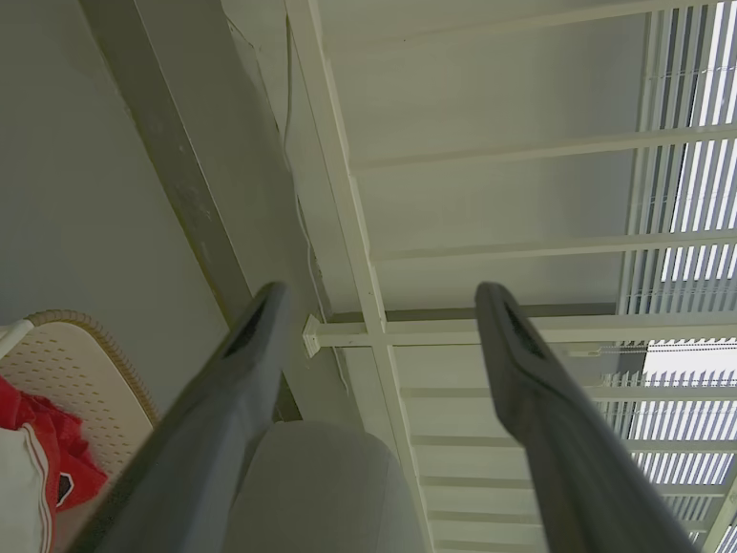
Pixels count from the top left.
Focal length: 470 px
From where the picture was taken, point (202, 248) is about 77.6 cm away.
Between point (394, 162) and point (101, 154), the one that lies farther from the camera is point (394, 162).
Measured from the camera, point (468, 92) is 92.7 cm away.
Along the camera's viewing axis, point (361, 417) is 142.1 cm out.
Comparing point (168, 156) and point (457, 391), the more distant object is point (457, 391).
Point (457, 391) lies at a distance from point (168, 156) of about 80.2 cm.
